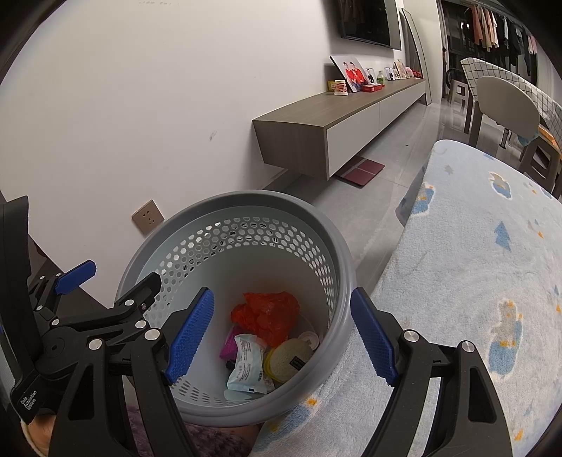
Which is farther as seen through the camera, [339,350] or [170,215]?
[170,215]

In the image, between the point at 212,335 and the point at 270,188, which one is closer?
the point at 212,335

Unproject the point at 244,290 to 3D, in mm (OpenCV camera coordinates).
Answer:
(-68, 89, 376)

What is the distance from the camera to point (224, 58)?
1.729 feet

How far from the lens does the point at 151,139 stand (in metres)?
0.503

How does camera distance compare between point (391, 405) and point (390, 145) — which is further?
point (390, 145)

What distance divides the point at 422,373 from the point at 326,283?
190mm

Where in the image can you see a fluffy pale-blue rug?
[474,281]

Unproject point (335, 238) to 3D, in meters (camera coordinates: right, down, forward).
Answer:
(0.049, -0.001, 0.194)

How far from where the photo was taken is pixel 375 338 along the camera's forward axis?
0.078 metres

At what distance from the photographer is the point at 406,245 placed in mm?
200

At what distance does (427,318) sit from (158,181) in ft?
2.357

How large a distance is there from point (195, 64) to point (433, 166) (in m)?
0.711

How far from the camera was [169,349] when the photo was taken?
0.067 meters

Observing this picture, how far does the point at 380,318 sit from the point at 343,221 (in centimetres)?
79.5

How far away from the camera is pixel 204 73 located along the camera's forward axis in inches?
20.14

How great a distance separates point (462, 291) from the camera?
15.1 cm

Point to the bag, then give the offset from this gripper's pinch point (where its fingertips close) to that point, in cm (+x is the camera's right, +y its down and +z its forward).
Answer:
(270,312), offset (-1.9, 8.2, 21.0)

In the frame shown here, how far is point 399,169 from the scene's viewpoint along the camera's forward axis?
102.6 centimetres
